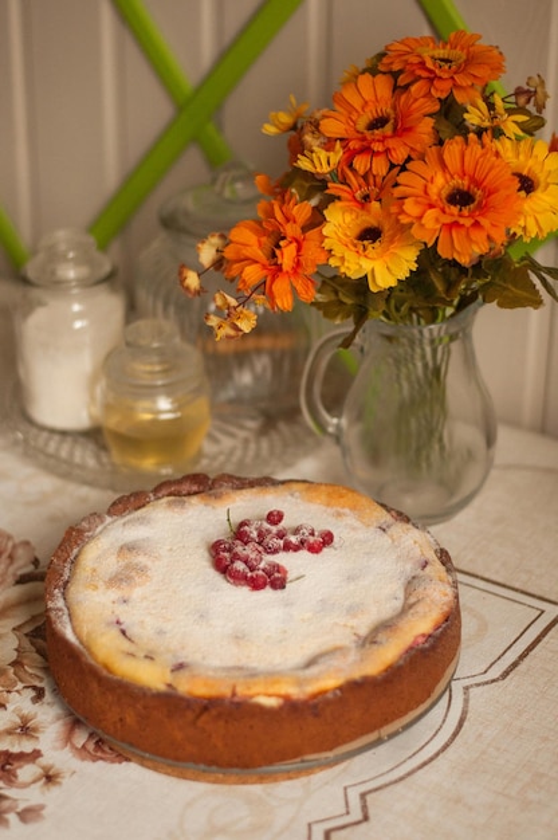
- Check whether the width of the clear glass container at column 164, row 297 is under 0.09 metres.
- nope
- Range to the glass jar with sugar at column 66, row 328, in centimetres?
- That's 143.3 centimetres.
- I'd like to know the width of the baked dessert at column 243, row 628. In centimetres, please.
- roughly 24.8 centimetres
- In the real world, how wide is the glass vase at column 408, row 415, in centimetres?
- Maybe 14.4 centimetres.
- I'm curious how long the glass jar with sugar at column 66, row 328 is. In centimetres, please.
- It's 15.4 centimetres long.
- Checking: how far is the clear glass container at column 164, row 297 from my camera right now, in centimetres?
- The clear glass container at column 164, row 297 sits about 148.5 centimetres away.
